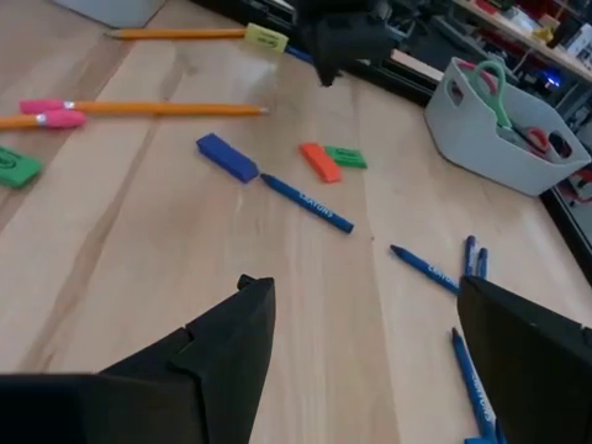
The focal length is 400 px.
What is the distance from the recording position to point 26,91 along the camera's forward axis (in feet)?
0.948

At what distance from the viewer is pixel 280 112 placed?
0.404 meters

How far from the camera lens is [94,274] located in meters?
0.223

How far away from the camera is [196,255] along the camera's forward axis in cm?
25.5

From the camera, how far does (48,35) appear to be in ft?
1.106

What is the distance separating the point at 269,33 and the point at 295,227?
28.5cm

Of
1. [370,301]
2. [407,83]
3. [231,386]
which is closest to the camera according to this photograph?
[231,386]

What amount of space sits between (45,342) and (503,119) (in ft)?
1.710

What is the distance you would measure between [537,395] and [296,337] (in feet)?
0.610

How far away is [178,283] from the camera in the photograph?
0.238 metres

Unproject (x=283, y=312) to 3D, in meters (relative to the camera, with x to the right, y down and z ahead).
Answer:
(-0.008, 0.057, 0.252)

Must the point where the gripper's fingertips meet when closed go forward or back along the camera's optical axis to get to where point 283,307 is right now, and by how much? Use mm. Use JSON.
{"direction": "forward", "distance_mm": 147}

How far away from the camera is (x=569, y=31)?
224.5 centimetres

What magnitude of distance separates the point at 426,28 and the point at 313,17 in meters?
1.849

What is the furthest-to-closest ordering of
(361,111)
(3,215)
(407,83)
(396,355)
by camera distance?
(407,83) → (361,111) → (396,355) → (3,215)

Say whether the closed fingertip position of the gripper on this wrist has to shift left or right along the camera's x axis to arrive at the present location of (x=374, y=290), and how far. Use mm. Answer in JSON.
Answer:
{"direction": "right", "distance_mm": 40}

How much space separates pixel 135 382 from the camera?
0.045 metres

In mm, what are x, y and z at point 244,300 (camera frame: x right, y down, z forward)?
(-11, 17, 89)

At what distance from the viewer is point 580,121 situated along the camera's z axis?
11.804 ft

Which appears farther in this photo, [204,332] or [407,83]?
[407,83]

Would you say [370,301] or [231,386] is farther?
[370,301]

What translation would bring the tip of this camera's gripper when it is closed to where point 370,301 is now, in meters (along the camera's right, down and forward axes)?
(0.036, 0.039, 0.180)

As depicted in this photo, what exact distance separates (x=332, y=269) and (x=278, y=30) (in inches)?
13.77

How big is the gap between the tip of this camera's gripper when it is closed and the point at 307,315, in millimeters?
157

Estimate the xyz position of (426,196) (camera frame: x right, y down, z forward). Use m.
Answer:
(0.139, -0.027, 0.414)

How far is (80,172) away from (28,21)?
17.1cm
